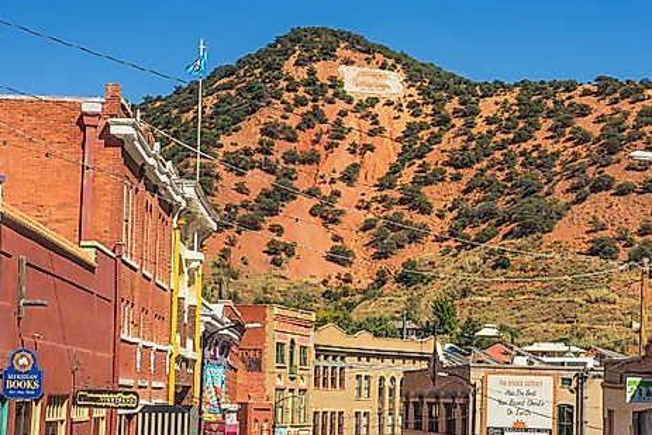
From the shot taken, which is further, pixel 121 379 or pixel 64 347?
pixel 121 379

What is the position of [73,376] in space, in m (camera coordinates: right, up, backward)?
(-6.18, -3.90, -36.80)

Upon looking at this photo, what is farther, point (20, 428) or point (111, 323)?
point (111, 323)

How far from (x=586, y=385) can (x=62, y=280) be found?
43418 mm

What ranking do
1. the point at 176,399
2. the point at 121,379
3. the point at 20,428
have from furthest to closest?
the point at 176,399 → the point at 121,379 → the point at 20,428

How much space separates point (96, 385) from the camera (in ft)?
132

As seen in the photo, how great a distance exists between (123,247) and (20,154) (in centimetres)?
396

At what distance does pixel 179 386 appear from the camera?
56505mm

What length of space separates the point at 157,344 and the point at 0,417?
20.6 m

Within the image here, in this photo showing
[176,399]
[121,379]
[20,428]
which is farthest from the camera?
[176,399]

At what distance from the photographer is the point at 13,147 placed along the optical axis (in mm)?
40812

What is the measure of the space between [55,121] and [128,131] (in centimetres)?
202

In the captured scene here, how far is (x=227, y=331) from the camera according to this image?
227 ft

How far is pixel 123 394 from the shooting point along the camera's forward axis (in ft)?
108

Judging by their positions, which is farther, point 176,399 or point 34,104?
point 176,399

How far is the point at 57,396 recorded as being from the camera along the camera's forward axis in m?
35.3

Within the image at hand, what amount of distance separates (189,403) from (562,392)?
22856 millimetres

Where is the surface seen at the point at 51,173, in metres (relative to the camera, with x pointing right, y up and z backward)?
(-7.46, 1.18, -41.12)

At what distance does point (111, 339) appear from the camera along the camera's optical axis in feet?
139

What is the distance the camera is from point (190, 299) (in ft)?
194

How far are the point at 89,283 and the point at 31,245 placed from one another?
6968mm

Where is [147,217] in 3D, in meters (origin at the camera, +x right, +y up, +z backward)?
(-5.66, -0.01, -47.70)

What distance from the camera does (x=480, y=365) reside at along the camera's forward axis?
249 ft
